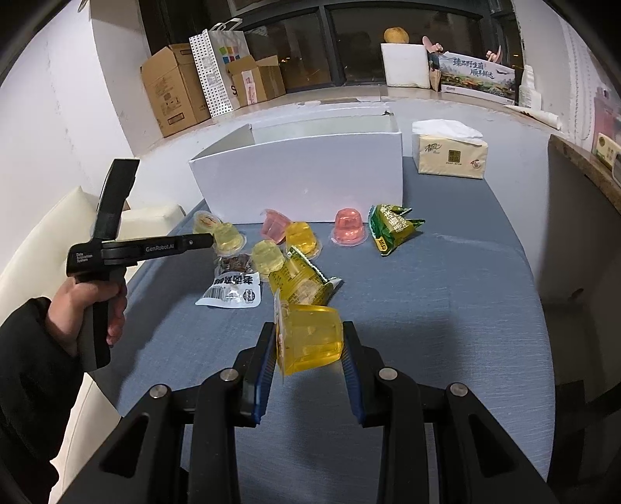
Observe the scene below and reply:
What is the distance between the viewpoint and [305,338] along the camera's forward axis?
10.3 cm

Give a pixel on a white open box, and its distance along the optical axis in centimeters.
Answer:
[303, 178], 27.2 centimeters

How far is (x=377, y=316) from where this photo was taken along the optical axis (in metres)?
0.21

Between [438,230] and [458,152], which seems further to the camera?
[458,152]

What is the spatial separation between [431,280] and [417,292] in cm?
2.4

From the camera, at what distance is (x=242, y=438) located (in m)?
0.15

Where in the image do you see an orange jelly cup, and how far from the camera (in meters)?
(311, 339), 0.104 meters

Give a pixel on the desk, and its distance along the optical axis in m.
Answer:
[446, 310], 0.191 m

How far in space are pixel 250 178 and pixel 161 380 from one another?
0.26 m

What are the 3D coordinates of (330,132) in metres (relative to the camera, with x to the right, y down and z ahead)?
(0.045, -0.257, 0.399)

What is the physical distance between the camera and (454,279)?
0.698ft

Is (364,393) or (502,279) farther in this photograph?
(502,279)

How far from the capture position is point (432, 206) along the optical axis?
11.92 inches

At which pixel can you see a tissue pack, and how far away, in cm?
[450, 155], 32.6 cm

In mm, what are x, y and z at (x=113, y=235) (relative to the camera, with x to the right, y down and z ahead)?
(-175, -30, 163)

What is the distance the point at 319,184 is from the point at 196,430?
27.1cm

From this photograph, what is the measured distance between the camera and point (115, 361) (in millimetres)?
213

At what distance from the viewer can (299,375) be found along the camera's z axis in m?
0.18

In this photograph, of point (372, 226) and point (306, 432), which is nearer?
point (306, 432)

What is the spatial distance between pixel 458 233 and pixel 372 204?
119mm

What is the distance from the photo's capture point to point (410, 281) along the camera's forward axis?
0.22 m
